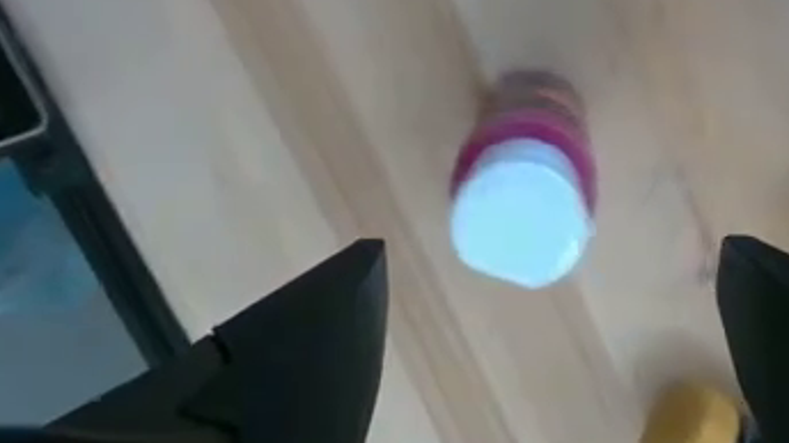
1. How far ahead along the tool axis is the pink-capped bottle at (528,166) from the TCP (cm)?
around 3.8 cm
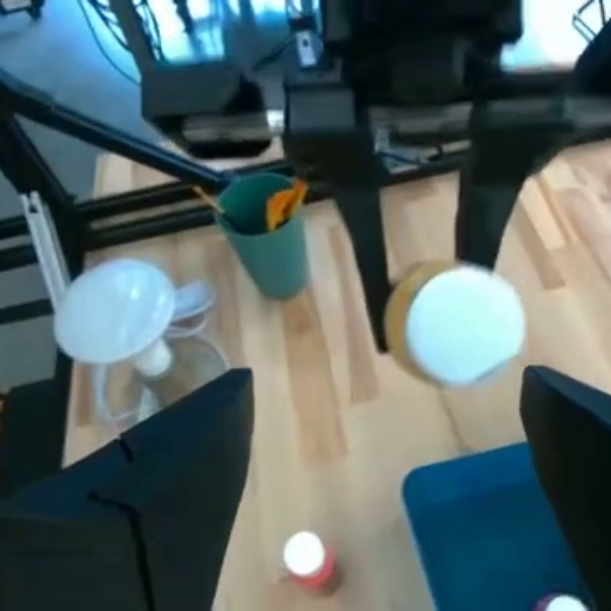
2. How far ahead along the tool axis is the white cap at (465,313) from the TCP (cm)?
around 1.8 cm
